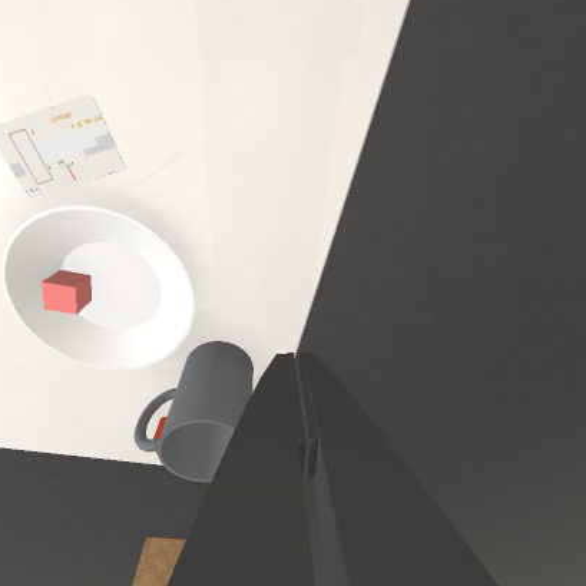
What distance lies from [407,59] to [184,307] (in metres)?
0.90

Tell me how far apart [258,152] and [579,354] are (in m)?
1.63

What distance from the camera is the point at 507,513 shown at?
1815 millimetres

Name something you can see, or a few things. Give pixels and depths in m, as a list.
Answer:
- mug (201,399): 0.253 m
- card (58,146): 0.232 m
- plate (123,287): 0.285 m
- block (66,291): 0.253 m

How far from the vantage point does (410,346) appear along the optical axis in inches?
48.42

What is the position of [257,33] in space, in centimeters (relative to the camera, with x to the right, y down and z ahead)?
(-2.6, -18.1, 21.5)

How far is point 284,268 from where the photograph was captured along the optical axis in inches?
11.65

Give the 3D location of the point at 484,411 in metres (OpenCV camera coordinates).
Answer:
(0.833, 0.519, 1.430)

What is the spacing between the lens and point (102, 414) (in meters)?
0.36

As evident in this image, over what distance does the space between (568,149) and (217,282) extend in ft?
3.83

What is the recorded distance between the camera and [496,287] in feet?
3.76

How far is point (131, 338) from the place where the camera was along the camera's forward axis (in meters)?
0.30

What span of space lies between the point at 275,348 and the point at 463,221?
93.0cm

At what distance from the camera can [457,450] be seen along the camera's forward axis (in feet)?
5.04

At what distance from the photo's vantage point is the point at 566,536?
1.98 metres
